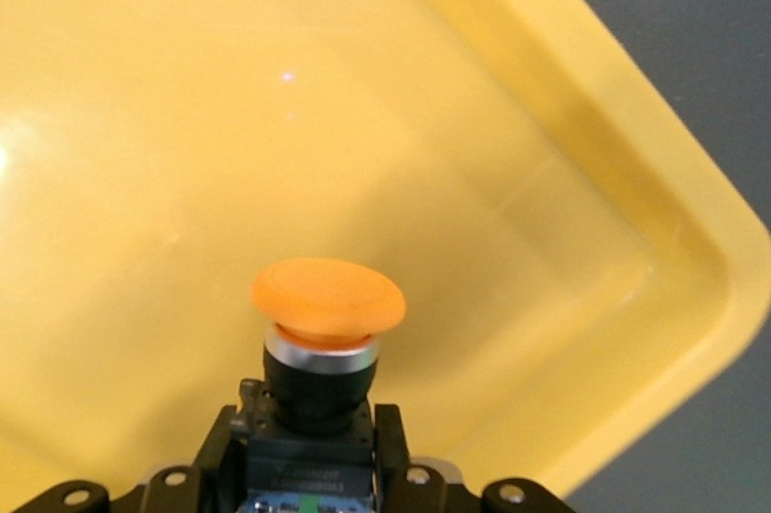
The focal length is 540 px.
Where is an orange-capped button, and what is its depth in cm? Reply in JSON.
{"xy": [331, 304], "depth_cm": 12.6}
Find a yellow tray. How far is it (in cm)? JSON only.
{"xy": [141, 113], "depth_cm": 16.6}
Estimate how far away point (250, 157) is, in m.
0.172
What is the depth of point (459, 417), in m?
0.212
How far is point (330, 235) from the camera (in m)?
0.183
